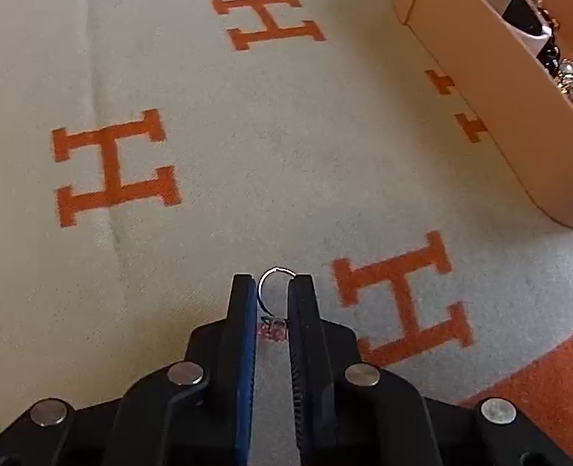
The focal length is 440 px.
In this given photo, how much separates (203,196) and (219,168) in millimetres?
13

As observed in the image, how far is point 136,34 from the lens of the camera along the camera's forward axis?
185 millimetres

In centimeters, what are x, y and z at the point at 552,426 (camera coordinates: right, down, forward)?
(10.3, 7.8, 13.6)

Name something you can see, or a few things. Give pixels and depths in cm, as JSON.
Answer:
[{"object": "pink stone", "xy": [272, 331], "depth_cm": 14.0}]

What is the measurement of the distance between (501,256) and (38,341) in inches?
6.86

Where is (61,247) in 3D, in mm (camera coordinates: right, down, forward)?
(-78, 7, 140)

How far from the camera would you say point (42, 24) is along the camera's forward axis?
18.1 cm

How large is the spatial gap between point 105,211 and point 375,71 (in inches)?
5.35

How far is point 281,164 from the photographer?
0.166 m

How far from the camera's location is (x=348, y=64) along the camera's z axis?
0.639 ft

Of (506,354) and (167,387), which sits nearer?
(167,387)

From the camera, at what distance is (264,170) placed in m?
0.164

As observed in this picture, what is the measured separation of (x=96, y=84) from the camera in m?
0.170

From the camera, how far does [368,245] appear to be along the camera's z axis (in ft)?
0.517

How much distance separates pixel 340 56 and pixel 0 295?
0.178 meters

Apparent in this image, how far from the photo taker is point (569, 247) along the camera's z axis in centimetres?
17.1

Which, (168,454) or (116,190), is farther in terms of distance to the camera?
(116,190)

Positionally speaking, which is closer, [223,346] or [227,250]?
[223,346]
